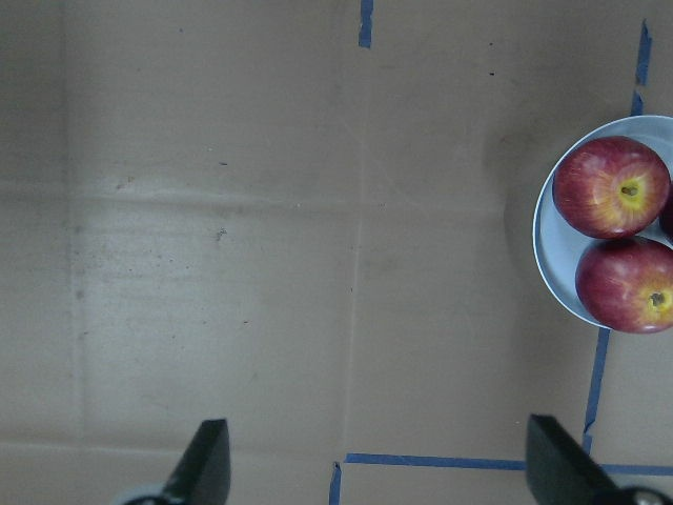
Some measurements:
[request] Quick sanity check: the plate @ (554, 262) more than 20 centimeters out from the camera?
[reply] yes
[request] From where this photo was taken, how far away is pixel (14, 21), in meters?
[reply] 0.397 meters
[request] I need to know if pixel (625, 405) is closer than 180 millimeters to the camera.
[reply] no
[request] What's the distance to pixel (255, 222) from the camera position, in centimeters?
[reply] 42.4 centimeters
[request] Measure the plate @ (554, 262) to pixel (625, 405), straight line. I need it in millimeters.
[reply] 160 millimeters
